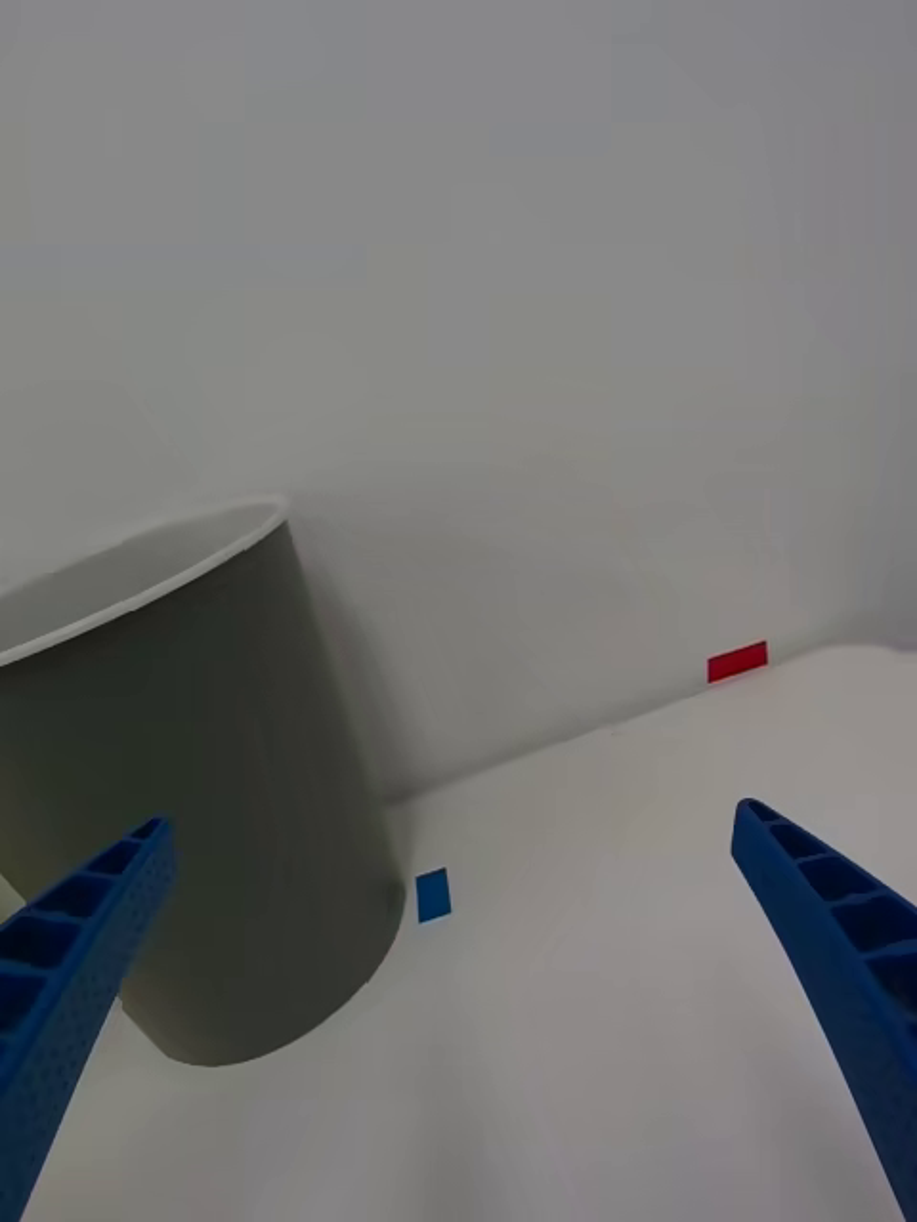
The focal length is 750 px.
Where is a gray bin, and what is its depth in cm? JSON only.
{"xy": [180, 804], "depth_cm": 30.3}
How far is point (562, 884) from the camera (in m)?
0.397
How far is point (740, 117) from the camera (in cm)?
40.9
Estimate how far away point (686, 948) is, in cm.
33.6
